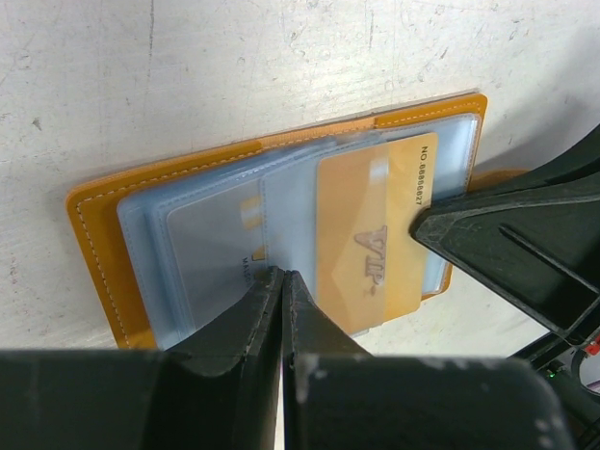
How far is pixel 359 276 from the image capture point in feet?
0.581

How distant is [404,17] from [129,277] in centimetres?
12.2

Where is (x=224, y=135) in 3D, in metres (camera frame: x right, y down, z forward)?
(-0.023, -0.027, 0.126)

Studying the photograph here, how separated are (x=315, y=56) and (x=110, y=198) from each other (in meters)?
0.073

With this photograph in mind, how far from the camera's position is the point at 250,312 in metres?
0.099

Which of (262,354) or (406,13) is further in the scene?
(406,13)

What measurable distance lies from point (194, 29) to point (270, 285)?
0.072 metres

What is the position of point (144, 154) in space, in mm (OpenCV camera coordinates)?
(-43, -20, 116)

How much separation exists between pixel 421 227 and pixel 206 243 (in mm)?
90

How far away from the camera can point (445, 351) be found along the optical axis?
0.290 metres

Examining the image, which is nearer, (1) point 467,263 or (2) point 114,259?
(2) point 114,259

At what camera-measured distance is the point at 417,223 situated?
0.574 feet

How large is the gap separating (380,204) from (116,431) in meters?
0.142

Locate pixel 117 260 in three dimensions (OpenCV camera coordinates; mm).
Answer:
(-55, 11, 124)

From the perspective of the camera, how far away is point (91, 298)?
0.130 meters

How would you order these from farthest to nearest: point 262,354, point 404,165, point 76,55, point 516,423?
1. point 404,165
2. point 76,55
3. point 262,354
4. point 516,423

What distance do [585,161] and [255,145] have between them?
14.8 cm

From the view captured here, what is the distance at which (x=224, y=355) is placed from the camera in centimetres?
7.4

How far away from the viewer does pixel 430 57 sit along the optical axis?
0.151 metres

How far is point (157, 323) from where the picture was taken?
13.6 centimetres

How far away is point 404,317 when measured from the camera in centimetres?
23.6

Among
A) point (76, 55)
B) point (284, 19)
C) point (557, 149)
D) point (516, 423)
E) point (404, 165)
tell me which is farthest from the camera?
point (557, 149)
